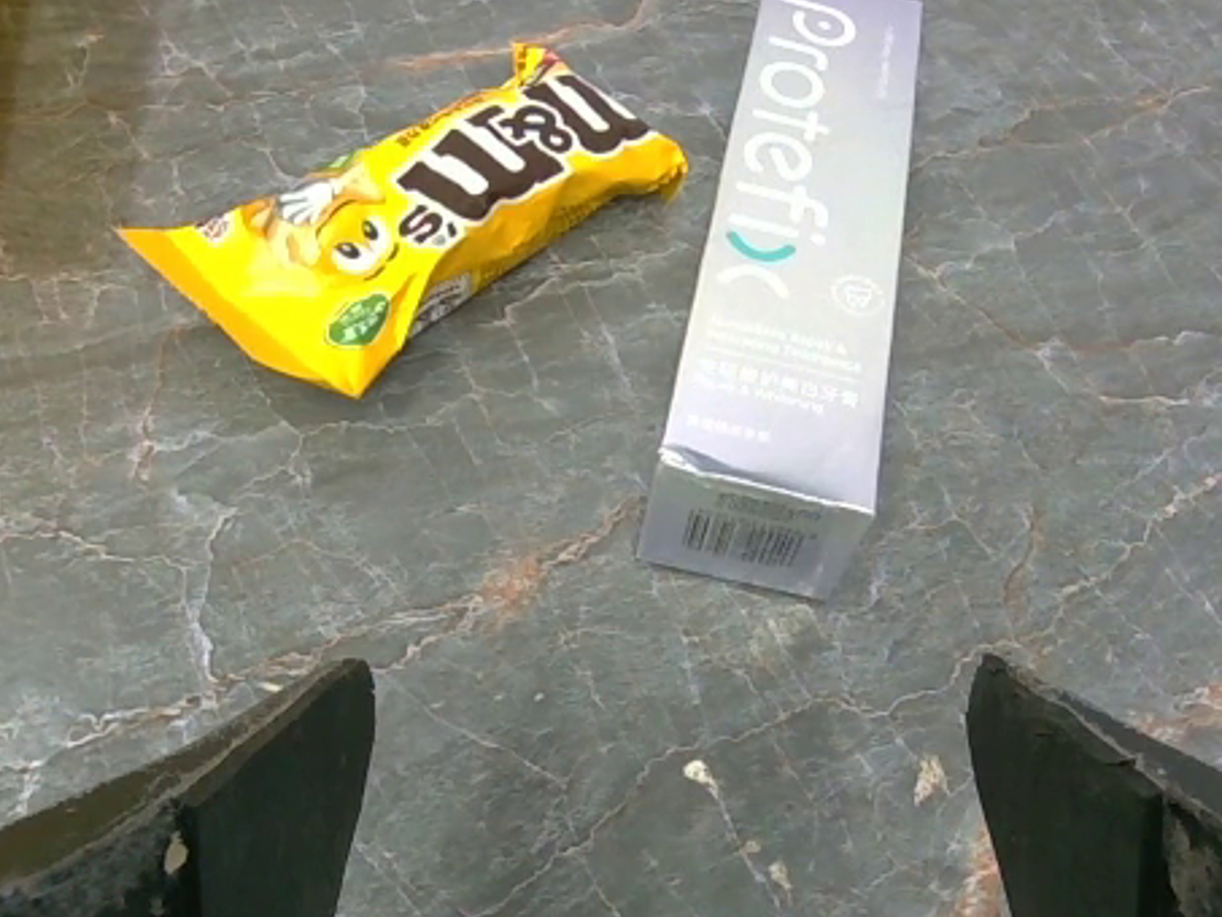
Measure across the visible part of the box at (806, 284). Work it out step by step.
True size ≈ 4.2 cm
Edges: (701, 262), (891, 303)
Size in pixels = √((891 - 701)² + (303 - 262)²) = 194 px
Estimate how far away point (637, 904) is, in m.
0.196
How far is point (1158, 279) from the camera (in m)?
0.301
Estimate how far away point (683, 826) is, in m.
0.205
